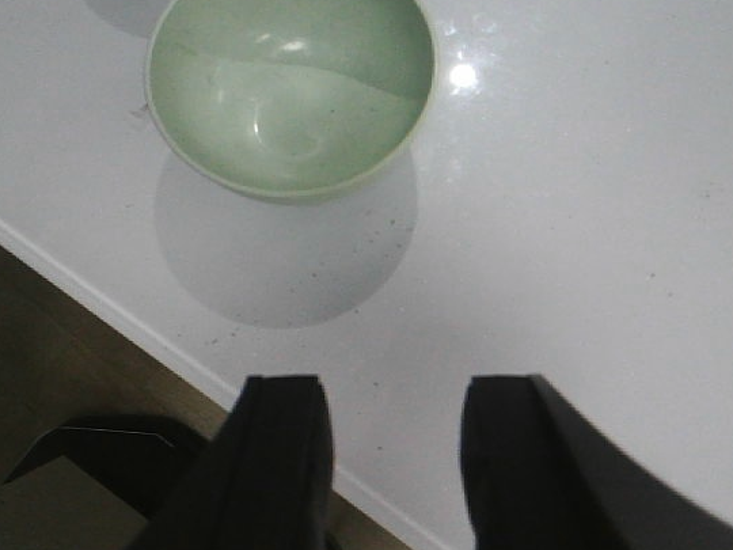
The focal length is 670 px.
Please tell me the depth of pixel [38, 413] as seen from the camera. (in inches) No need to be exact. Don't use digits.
forty-two inches
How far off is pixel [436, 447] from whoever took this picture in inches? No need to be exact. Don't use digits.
twelve inches
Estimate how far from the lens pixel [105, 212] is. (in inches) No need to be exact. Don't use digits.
fourteen inches
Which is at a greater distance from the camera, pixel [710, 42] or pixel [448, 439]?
pixel [710, 42]
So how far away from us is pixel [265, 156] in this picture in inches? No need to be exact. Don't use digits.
fourteen inches
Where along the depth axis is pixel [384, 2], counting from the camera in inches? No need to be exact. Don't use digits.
thirteen inches
